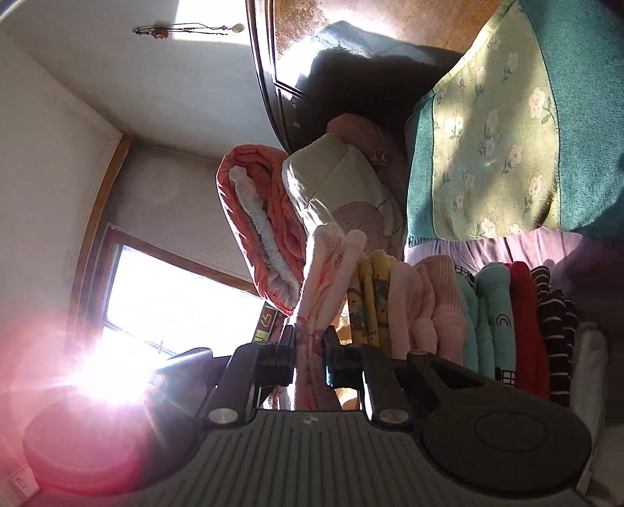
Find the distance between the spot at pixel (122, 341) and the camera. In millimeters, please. 1914 millimeters
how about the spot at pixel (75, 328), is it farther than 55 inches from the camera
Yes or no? Yes
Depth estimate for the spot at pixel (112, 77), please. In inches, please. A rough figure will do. 35 inches
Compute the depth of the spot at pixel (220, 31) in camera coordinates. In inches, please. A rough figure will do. 23 inches
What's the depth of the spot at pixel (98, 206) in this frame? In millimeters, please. 1754 millimeters
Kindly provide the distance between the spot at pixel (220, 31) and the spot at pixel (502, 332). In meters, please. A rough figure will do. 0.90 meters
